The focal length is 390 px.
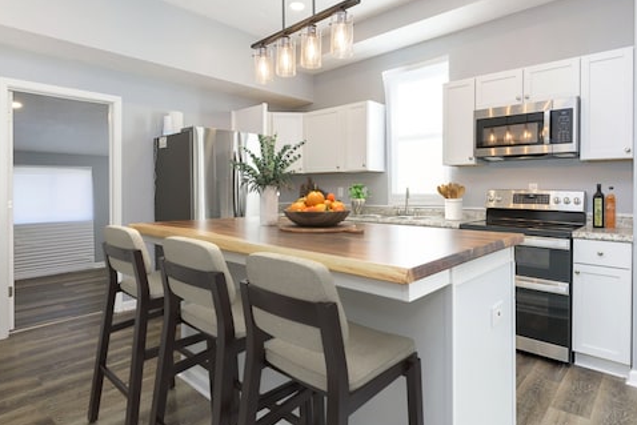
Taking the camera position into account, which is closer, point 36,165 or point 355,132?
point 355,132

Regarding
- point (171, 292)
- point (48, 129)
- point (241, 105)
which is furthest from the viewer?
point (48, 129)

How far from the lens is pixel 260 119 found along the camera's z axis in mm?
4317

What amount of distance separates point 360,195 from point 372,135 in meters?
0.67

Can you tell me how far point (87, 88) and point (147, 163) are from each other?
0.88m

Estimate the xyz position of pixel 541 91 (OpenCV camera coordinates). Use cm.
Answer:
(173, -94, 290)

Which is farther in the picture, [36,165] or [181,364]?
[36,165]

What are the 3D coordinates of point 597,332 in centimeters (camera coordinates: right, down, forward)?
(180, 76, 251)

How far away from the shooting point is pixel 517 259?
2.80 metres

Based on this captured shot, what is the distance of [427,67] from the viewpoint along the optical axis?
399 centimetres

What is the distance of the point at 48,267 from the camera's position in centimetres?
609

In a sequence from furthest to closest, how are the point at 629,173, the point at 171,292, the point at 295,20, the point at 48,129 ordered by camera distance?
the point at 48,129 > the point at 295,20 > the point at 629,173 > the point at 171,292

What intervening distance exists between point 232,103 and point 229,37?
0.84m

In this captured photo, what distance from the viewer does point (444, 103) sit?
351 centimetres

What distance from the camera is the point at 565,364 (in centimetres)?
265

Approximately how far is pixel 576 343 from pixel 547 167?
1414 mm

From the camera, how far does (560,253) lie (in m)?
2.58

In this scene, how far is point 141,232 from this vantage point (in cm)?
225

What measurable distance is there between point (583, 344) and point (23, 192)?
7.42m

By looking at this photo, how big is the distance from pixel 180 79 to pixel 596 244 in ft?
13.0

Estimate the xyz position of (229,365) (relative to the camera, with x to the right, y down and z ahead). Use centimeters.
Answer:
(-29, 51, 137)

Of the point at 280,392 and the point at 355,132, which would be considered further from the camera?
the point at 355,132

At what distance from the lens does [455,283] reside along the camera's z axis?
4.22ft
